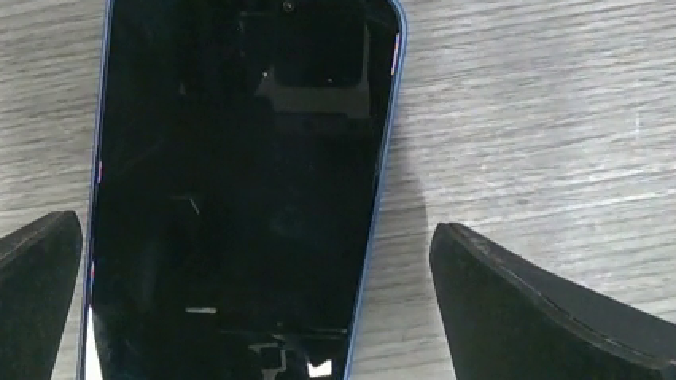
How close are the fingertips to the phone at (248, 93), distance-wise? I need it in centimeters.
Roughly 3.5 cm
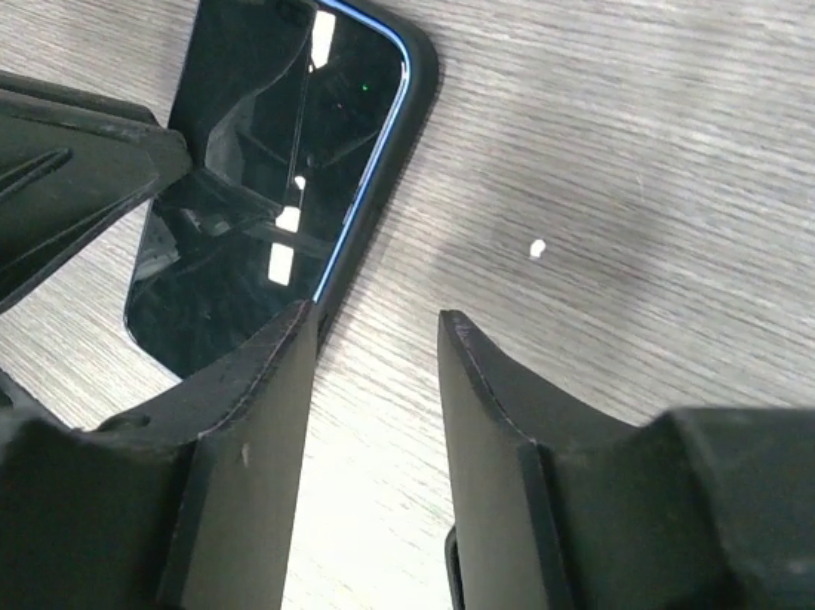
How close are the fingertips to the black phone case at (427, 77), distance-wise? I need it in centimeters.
Roughly 6.5 cm
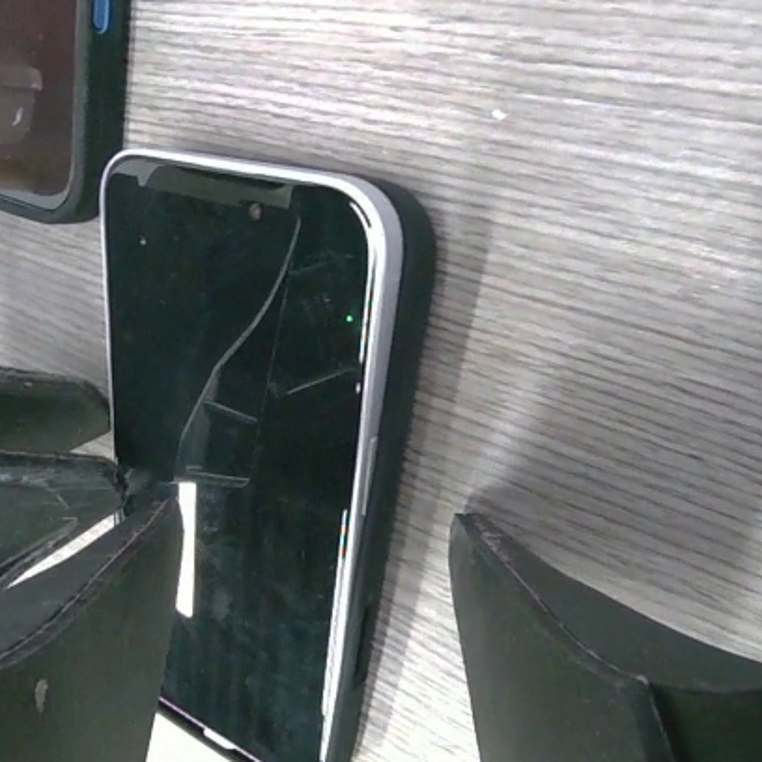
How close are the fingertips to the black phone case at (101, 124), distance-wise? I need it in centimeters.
Roughly 10.4 cm
